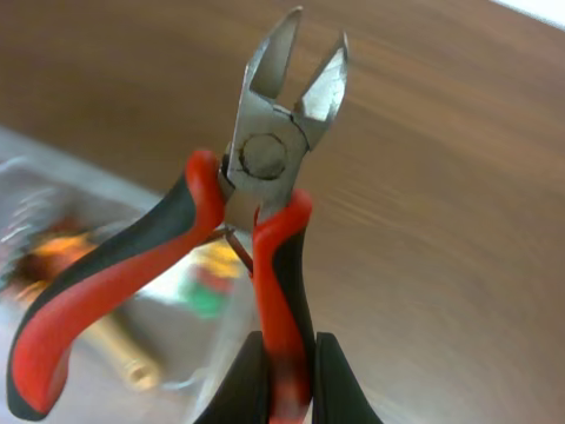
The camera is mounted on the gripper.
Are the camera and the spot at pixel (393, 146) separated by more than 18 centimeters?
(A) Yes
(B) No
A
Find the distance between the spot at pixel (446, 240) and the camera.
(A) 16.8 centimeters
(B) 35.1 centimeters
B
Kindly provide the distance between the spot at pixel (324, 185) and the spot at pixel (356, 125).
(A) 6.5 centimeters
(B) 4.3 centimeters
A
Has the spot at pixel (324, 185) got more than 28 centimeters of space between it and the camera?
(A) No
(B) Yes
B
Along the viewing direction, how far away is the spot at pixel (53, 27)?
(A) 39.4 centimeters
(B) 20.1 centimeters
A
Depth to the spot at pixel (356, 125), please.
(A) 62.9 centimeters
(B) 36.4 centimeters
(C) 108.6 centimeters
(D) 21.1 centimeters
B
